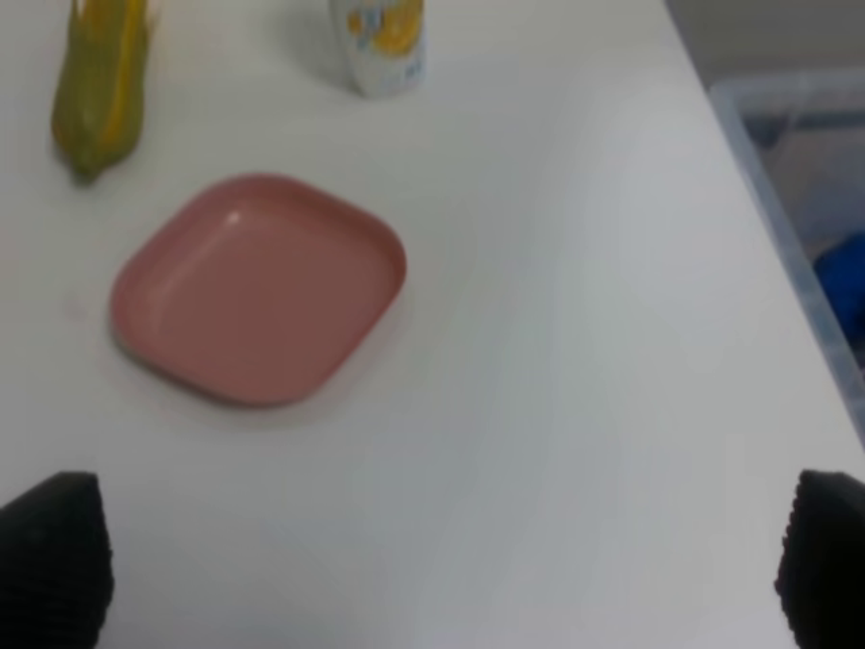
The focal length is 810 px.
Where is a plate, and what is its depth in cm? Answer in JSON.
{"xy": [258, 306], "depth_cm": 44.5}
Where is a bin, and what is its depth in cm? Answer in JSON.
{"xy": [798, 177], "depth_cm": 63.3}
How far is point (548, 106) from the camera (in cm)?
53.3
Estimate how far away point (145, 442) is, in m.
0.403
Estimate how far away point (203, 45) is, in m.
0.571
